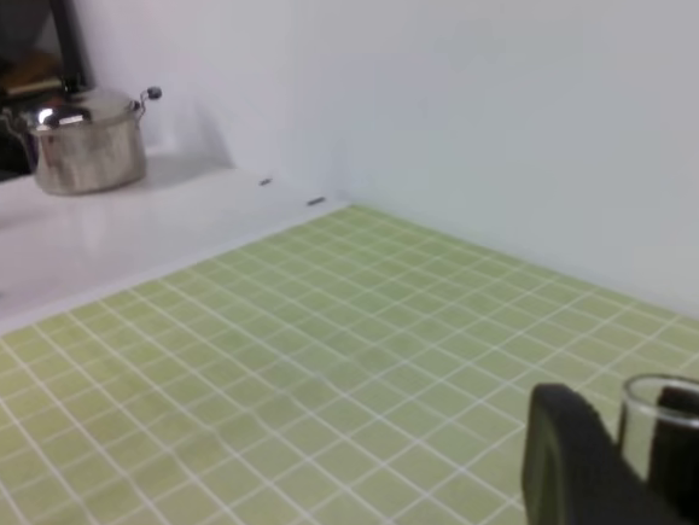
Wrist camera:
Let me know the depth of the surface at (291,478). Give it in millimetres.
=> 566 mm
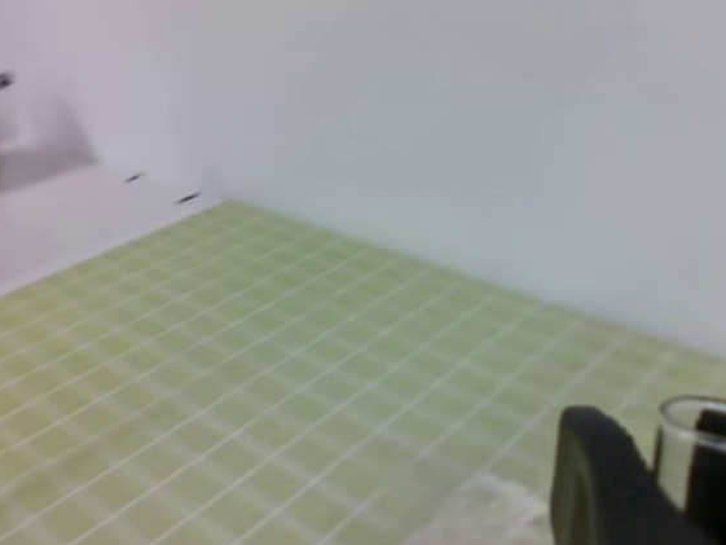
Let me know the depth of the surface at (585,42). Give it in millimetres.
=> 696 mm
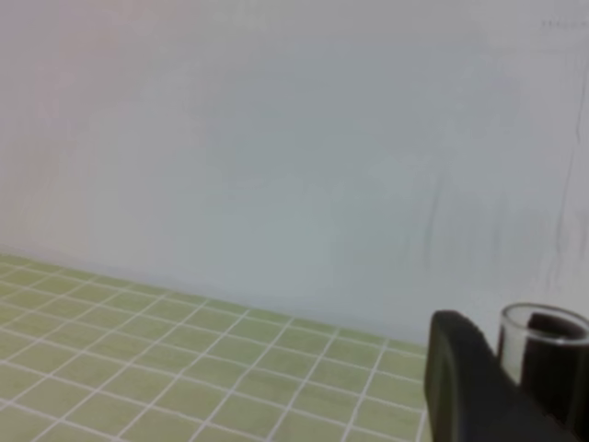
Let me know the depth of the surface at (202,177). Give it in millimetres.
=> 572 mm
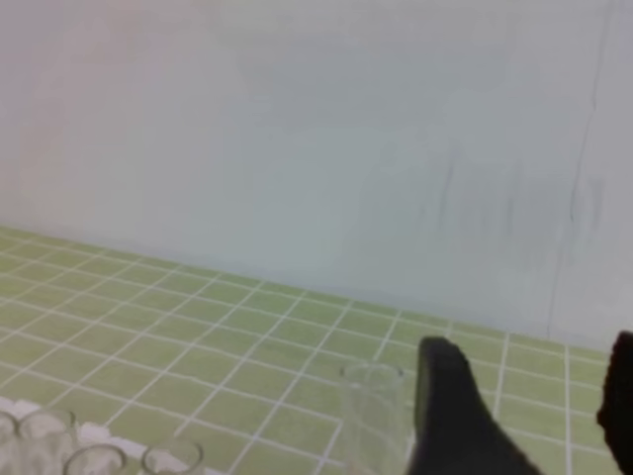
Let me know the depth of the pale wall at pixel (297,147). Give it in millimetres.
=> 568 mm
